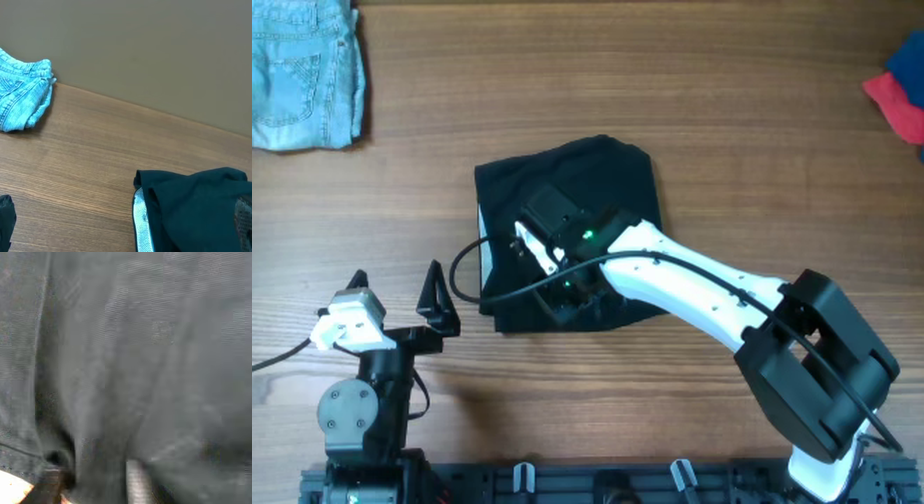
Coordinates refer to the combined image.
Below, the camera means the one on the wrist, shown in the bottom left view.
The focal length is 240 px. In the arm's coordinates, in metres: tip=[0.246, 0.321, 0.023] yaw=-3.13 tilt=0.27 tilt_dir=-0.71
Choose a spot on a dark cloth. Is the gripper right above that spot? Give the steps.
Dark cloth: at (164, 361)
Spot straight below the gripper: (113, 439)
Error right in the picture ≈ 0.022 m
Error up in the picture ≈ 0.041 m
Picture right, in the arm's axes = (cos(yaw), sin(yaw)) = (cos(-3.13), sin(-3.13)) = (-1.000, -0.012)
Picture up, in the arm's axes = (-sin(yaw), cos(yaw)) = (0.012, -1.000)
Move = error right * picture right + error up * picture up = 0.022 * (-1.000, -0.012) + 0.041 * (0.012, -1.000) = (-0.022, -0.041) m
Target = tip + move = (0.246, 0.321) + (-0.022, -0.041) = (0.224, 0.280) m
Distance to move = sqrt((-0.022)^2 + (-0.041)^2) = 0.047 m
Lined up (within 0.02 m)? 0.047 >= 0.02, so no
